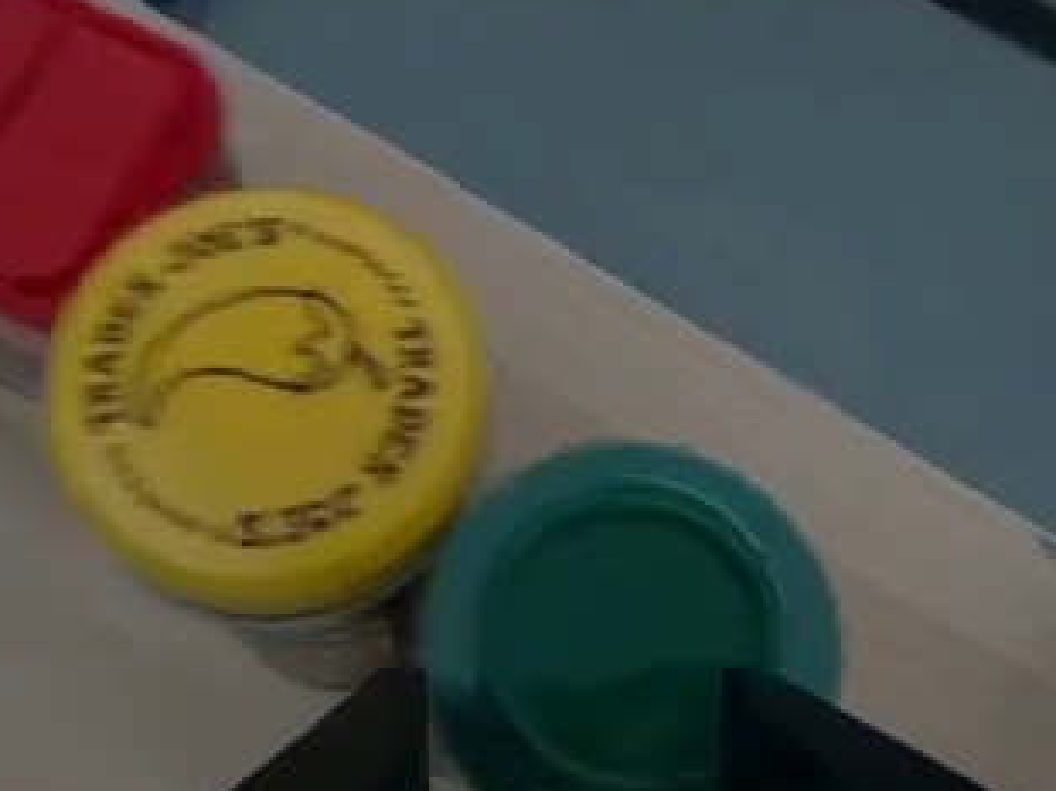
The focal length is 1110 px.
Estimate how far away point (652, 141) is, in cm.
125.2
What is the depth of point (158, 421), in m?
0.118
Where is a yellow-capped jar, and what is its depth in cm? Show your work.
Pixel: (264, 407)
Opposite edges: (45, 404), (482, 404)
Span in the image = 482 - 45 = 437 px
True span ≈ 4.7 cm
Distance = focal length * true span / span in the image = 1110 * 4.7 / 437 = 11.9 cm
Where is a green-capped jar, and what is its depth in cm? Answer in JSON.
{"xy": [628, 642], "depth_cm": 11.1}
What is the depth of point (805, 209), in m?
1.238
